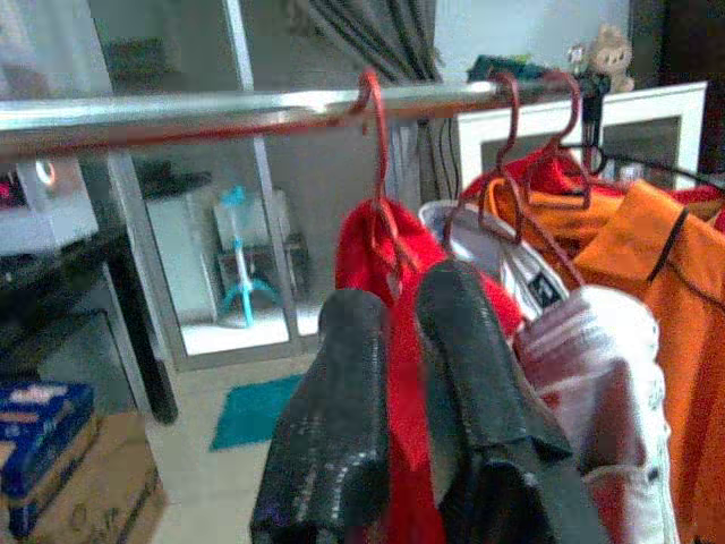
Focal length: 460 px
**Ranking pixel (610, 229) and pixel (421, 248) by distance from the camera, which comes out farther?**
pixel (610, 229)

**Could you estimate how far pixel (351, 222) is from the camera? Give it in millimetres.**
322 mm

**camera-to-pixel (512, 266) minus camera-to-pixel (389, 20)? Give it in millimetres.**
-854 mm

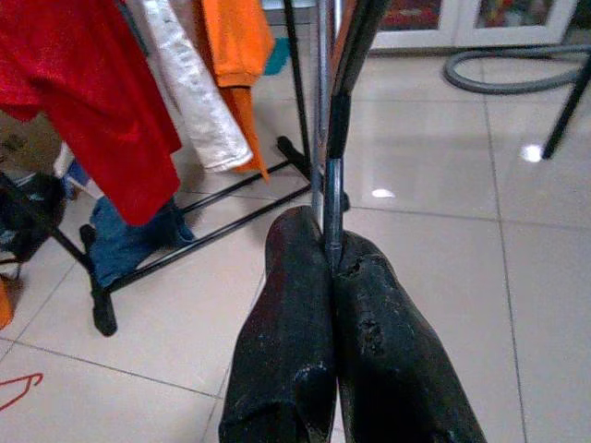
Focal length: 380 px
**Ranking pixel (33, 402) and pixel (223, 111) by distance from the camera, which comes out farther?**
pixel (33, 402)

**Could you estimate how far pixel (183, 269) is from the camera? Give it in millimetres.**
943 mm

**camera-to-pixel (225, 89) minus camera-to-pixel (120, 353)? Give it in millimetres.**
-161 mm

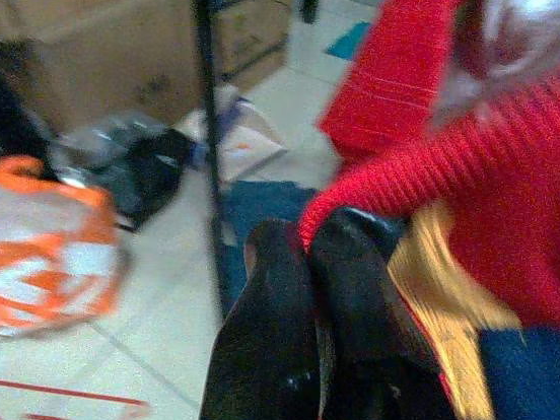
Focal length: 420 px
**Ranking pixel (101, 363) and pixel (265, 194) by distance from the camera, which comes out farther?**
pixel (265, 194)

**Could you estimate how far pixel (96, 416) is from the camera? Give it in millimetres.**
720 mm

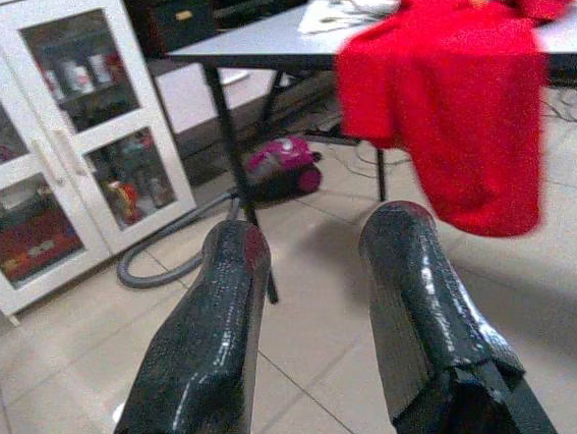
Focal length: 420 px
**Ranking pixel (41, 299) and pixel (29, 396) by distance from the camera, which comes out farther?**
pixel (41, 299)

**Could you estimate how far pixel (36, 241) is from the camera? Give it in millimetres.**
1245 mm

